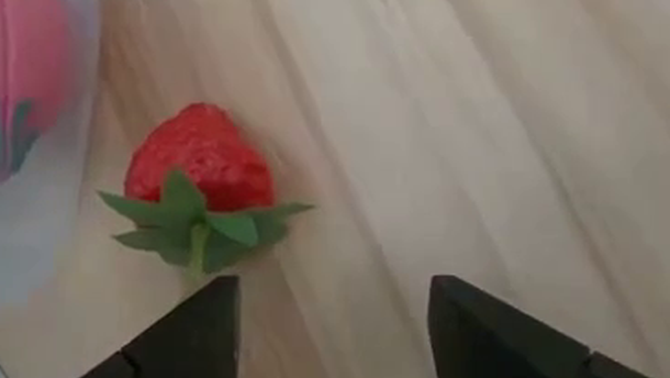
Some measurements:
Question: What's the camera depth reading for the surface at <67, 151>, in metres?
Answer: about 0.161 m

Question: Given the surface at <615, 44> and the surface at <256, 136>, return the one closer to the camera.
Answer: the surface at <615, 44>

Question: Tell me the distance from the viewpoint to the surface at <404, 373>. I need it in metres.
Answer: about 0.132 m

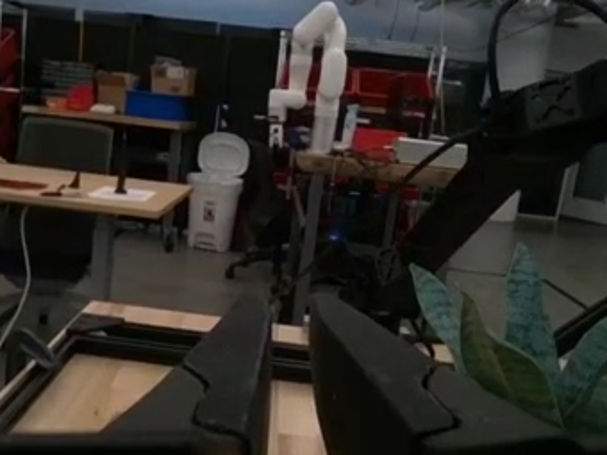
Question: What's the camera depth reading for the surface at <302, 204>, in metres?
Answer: about 2.620 m

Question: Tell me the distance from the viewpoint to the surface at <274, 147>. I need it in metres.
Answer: about 2.377 m

